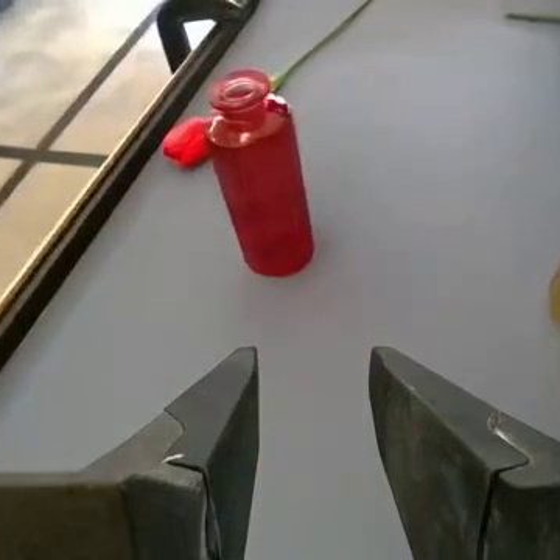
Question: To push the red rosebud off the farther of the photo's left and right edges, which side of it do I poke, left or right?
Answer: Left.

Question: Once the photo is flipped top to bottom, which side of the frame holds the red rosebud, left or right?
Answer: Left.

